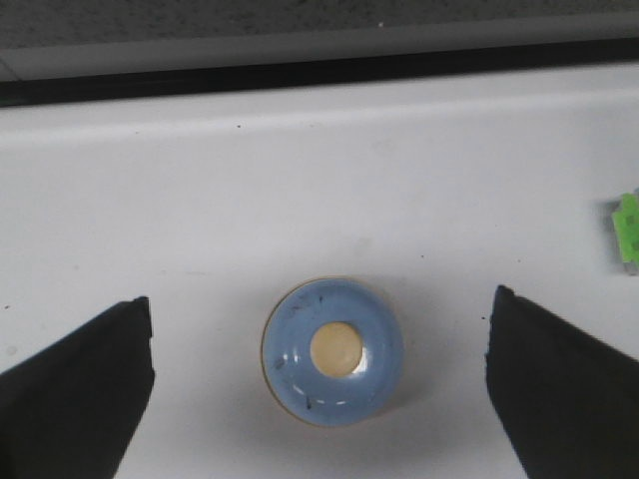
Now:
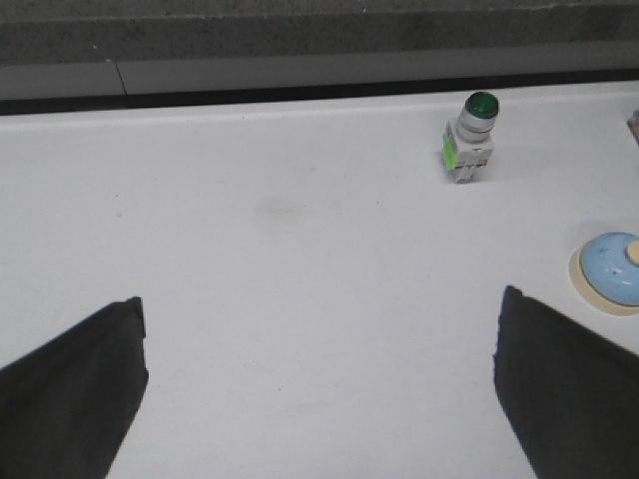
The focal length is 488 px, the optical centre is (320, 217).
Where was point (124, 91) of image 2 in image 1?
[16, 77]
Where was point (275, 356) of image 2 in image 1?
out of view
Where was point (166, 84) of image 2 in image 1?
[87, 65]
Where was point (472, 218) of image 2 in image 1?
out of view
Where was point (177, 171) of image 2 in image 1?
[118, 248]
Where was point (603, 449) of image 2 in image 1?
on the gripper
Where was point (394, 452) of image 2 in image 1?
out of view
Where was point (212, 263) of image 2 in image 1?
[183, 453]
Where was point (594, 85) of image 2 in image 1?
out of view
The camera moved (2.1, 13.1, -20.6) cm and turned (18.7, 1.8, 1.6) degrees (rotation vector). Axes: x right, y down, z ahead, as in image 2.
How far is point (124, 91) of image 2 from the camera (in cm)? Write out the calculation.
In image 1: (16, 77)
Lens distortion: small
With the camera's turn undone = (16, 77) rotated by (-18.7, -1.8, -1.6) degrees = (4, 247)
Parallax in y = 247 − 91 = 156 px
Pixels from centre = 247 − 217 = 30 px
Depth = (focal length × move down − pixels from centre × move ahead) ÷ parallax = (488 × 13.1 − 30 × (-20.6)) ÷ 156 = (6392.8 − (-618)) ÷ 156 = 7010.8 ÷ 156 = 44.9 cm
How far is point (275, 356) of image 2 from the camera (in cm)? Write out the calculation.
In image 1: out of view, so can't triangulate
Depth ≈ 33.8 cm
